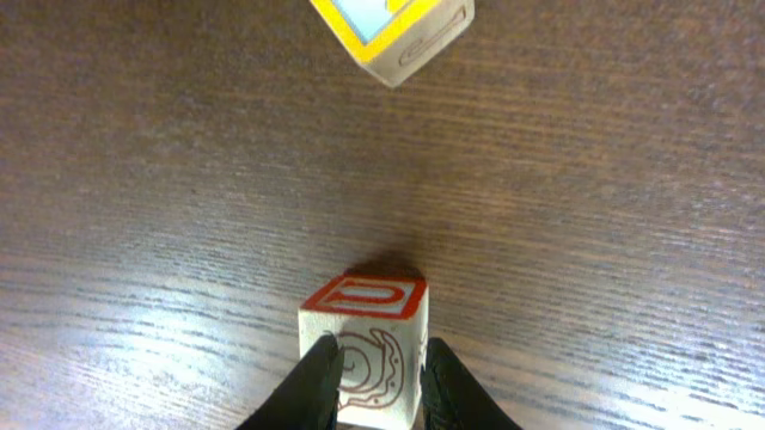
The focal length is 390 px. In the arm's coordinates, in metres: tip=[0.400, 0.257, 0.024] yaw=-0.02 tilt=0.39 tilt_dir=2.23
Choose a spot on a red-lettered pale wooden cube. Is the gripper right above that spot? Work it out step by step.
Red-lettered pale wooden cube: pixel (367, 309)
Where the gripper would land: (378, 355)
Error right in the image: about -0.003 m
Error up in the image: about 0.010 m
Image right, in the arm's axes = (cos(yaw), sin(yaw)) = (cos(-0.02), sin(-0.02)) = (1.000, -0.020)
Image up, in the arm's axes = (-sin(yaw), cos(yaw)) = (0.020, 1.000)
Move = error right * image right + error up * image up = -0.003 * (1.000, -0.020) + 0.010 * (0.020, 1.000) = (-0.003, 0.010) m
Target = tip + move = (0.400, 0.257) + (-0.003, 0.010) = (0.397, 0.267) m
Length of the move = sqrt((-0.003)^2 + 0.010^2) = 0.010 m
Lined up (within 0.02 m)? 0.010 < 0.02, so yes
